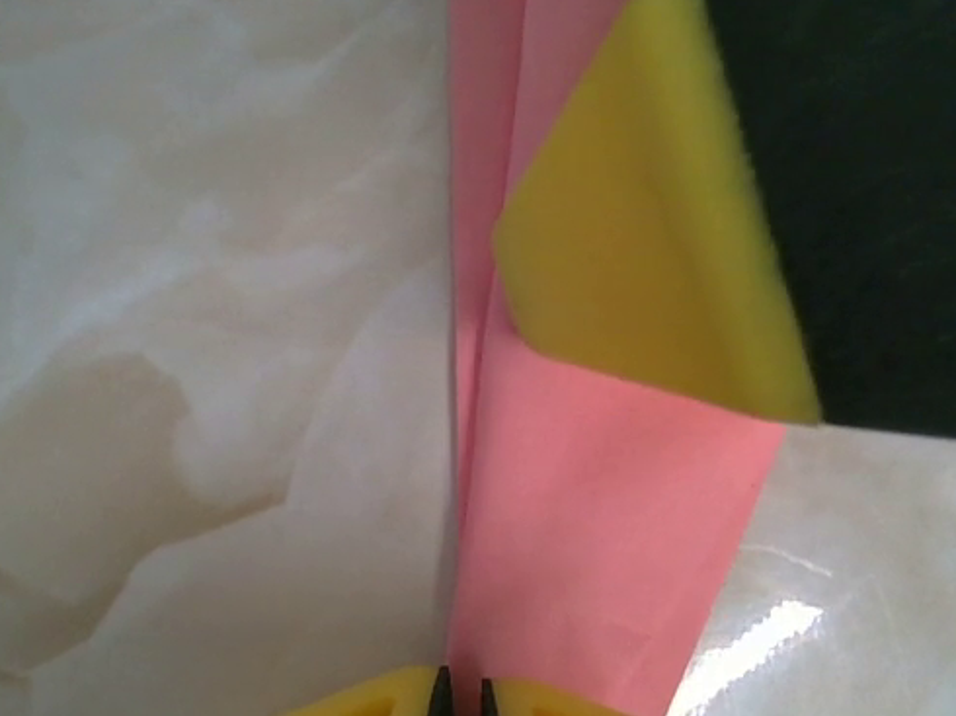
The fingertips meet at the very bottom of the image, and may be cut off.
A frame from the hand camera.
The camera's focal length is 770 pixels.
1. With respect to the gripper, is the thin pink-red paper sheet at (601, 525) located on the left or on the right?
right
